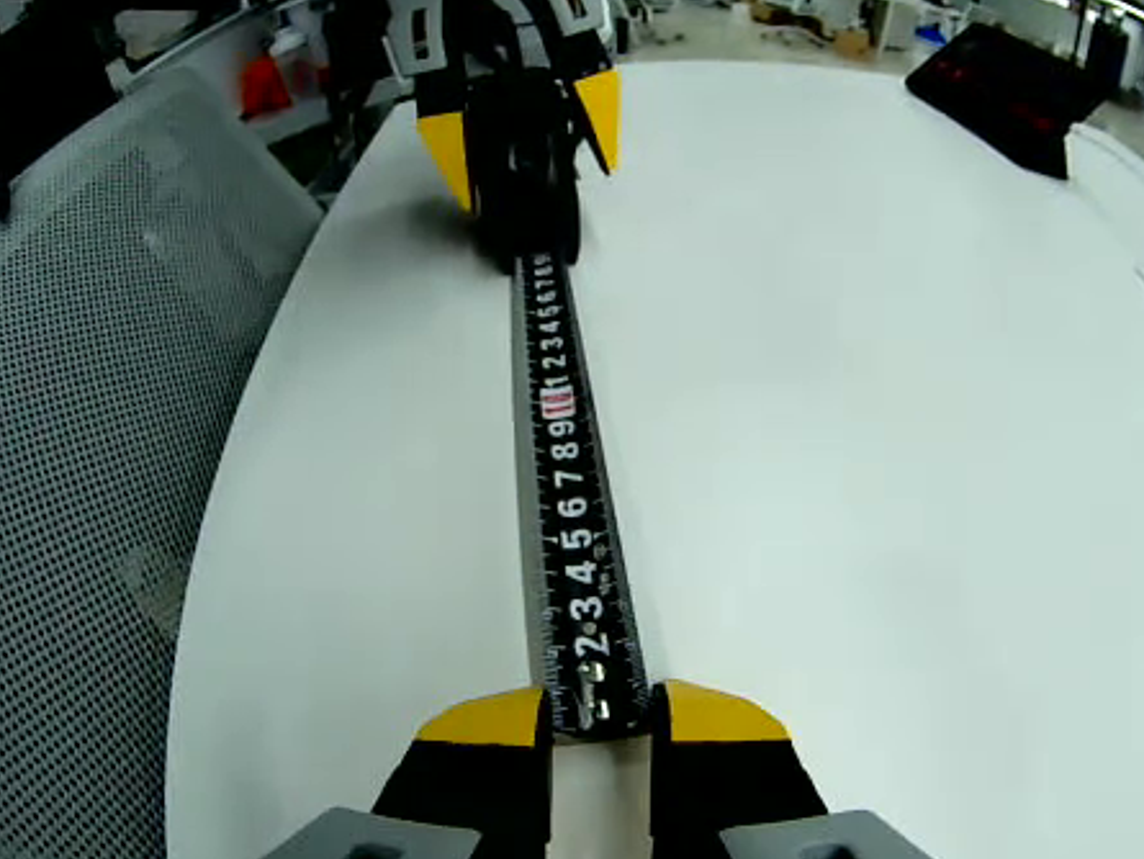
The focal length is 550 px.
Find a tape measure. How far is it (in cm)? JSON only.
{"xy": [592, 675], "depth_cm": 11.6}
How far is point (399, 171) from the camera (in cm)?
34.5
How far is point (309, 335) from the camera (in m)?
0.23
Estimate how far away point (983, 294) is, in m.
0.22
